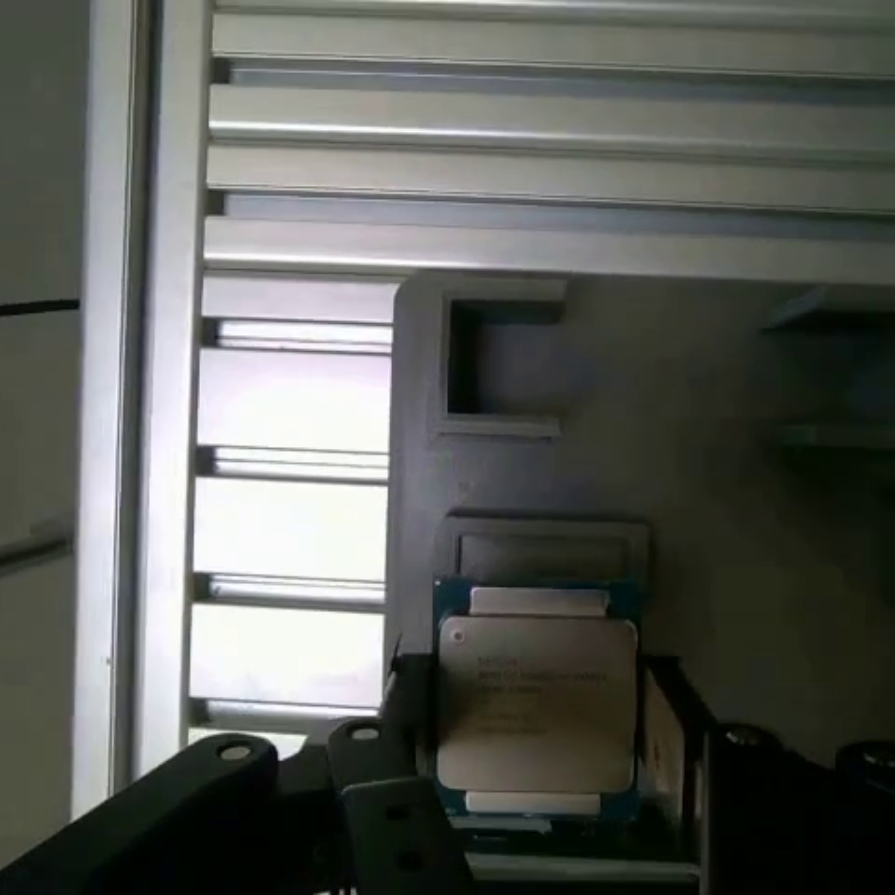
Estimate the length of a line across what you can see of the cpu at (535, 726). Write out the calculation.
True span ≈ 4.9 cm
Endpoints: (534, 816), (537, 590)
Apparent span = √((537 − 534)² + (816 − 590)²) = 226 px
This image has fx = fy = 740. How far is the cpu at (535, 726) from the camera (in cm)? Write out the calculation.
Depth = focal length × true span / apparent span = 740 × 4.9 / 226 = 16.0 cm
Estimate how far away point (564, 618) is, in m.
0.159
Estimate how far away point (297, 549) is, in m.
0.228
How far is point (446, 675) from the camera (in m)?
0.157
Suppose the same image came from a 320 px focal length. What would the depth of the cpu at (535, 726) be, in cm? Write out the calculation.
Depth = focal length × true span / apparent span = 320 × 4.9 / 226 = 6.9 cm
